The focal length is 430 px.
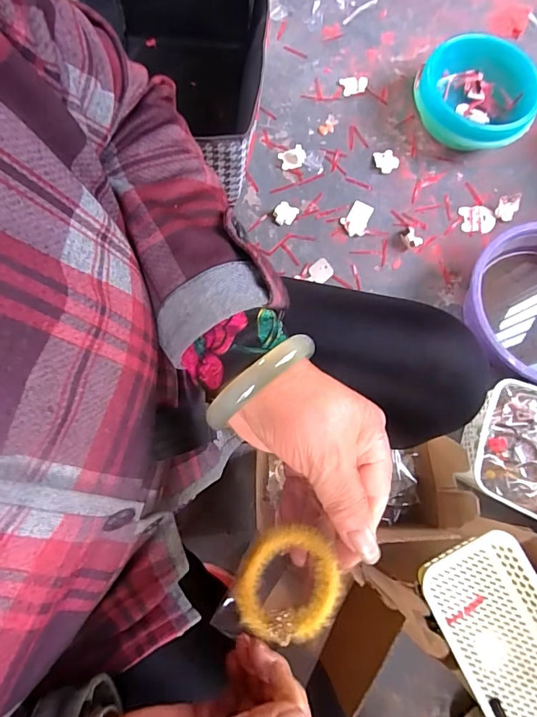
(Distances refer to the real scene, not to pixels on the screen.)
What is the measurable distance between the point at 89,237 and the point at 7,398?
8.1 centimetres

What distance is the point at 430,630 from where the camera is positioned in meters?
0.577

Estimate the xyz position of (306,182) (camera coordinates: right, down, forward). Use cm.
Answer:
(7.2, -36.3, 88.1)

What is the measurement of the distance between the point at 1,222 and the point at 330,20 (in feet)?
3.636

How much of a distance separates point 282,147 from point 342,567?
0.855 meters

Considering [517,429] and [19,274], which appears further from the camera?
[517,429]

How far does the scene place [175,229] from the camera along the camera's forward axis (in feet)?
0.781

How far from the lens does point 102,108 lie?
22.0 cm

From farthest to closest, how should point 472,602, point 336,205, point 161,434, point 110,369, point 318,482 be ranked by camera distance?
point 336,205
point 472,602
point 161,434
point 318,482
point 110,369

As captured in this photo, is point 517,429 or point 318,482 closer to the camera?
point 318,482

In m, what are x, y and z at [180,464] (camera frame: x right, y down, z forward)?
(-0.067, 0.077, 0.319)

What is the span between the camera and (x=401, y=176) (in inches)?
35.42

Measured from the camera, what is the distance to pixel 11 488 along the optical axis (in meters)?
0.163

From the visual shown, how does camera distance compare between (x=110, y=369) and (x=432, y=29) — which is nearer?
(x=110, y=369)

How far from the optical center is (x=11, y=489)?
16.3cm

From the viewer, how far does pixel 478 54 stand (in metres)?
0.865

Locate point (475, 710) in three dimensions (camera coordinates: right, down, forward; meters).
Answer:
(0.305, 0.524, 0.699)

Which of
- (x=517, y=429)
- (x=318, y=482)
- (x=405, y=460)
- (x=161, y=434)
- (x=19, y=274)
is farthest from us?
(x=517, y=429)

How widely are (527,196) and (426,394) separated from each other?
74.8cm

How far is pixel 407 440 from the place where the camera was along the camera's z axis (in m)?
0.419

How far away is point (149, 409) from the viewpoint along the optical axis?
24.5cm

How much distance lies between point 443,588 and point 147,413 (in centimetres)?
49.9

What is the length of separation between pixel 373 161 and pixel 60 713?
3.106 feet
